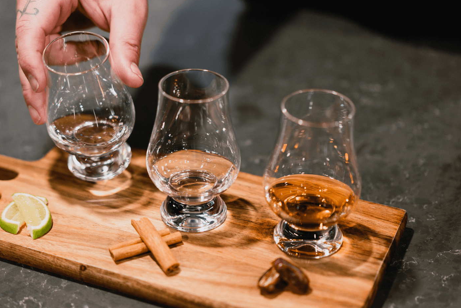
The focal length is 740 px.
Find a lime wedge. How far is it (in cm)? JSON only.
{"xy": [33, 213], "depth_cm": 54.1}
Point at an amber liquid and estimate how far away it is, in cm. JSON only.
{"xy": [310, 200], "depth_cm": 50.6}
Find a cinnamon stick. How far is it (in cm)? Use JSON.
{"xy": [140, 246], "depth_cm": 50.9}
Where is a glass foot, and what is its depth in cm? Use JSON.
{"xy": [307, 241], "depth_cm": 51.0}
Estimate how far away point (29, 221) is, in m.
0.54
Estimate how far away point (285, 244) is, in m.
0.51
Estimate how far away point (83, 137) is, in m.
0.58
